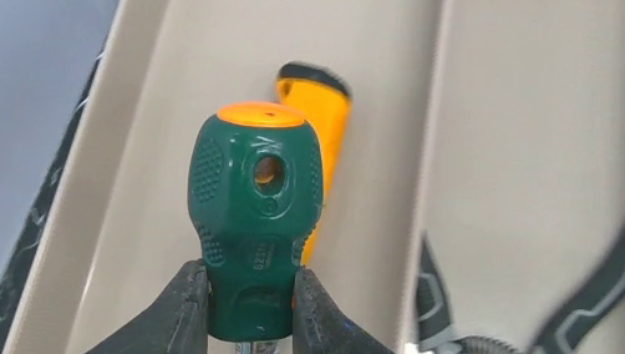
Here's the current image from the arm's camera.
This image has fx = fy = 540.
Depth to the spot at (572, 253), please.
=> It's about 30.3 centimeters away.
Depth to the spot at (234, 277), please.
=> It's about 13.1 centimeters away.
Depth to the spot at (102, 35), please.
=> It's about 61.5 centimeters away.
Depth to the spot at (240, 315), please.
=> It's about 13.4 centimeters away.
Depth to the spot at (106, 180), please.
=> It's about 27.9 centimeters away.
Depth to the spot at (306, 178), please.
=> It's about 12.7 centimeters away.
